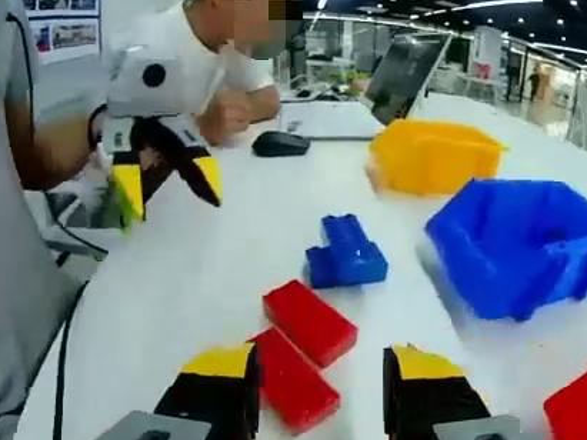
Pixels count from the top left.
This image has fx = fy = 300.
Does a band rising from the image's bottom edge touch the black mouse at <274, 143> before it touches the blue block at <350, 260>? No
If paint floods the photo upward from the bottom, does the red block at <309, 322> stay clear of it longer than the black mouse? No
Is a small leftward camera yaw a good way to centre the blue bin at <522, 246>? No
Were both items moved onto the same ray from the camera without changing their distances, which would be the occluder, the black mouse or the red block at <309, 322>? The red block
If a ripple spread out evenly in all directions from the camera, which object would it pass second, the red block at <309, 322> or the black mouse? The black mouse
In the picture, is moving to the blue bin at <522, 246> from the centre a move towards or away from the right edge? Towards
